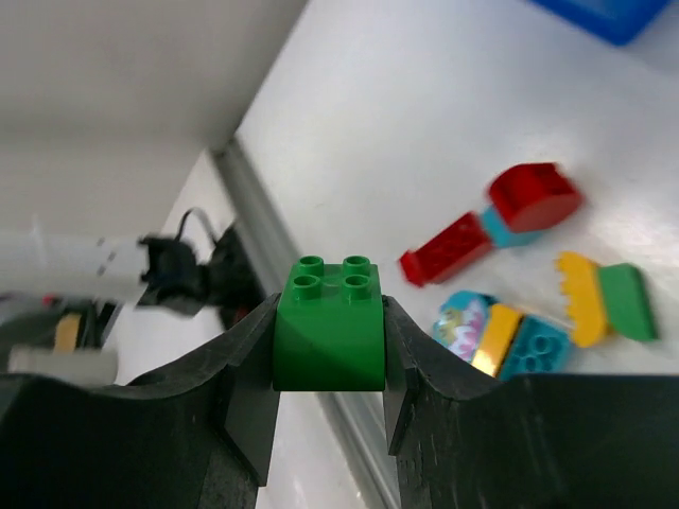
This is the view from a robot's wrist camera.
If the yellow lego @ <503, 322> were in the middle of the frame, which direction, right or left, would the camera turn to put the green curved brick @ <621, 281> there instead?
right
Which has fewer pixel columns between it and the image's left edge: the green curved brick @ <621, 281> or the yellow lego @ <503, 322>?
the yellow lego
